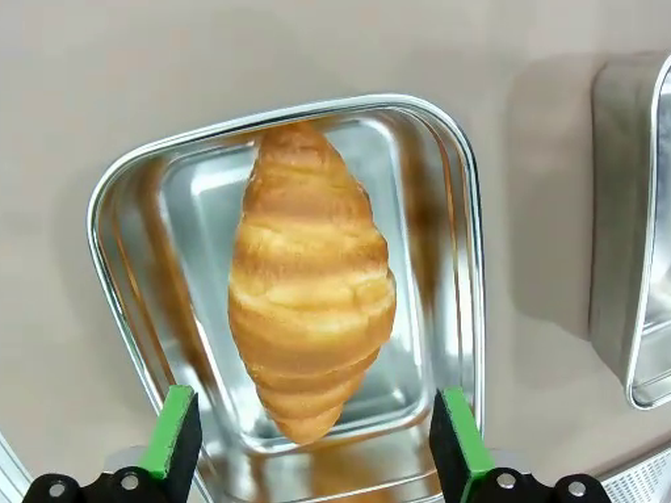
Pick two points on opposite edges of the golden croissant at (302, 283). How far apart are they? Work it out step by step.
True span ≈ 6.2 cm
Endpoints: (229, 283), (394, 283)
Span in the image = 394 - 229 = 165 px
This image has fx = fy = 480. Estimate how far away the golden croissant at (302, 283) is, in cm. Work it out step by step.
Depth = focal length * true span / span in the image = 480 * 6.2 / 165 = 18.0 cm
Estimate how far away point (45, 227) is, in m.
0.196
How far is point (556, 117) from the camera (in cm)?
19.7
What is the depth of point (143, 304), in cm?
17.5
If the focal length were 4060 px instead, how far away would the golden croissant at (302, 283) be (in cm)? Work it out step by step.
Depth = focal length * true span / span in the image = 4060 * 6.2 / 165 = 152.6 cm
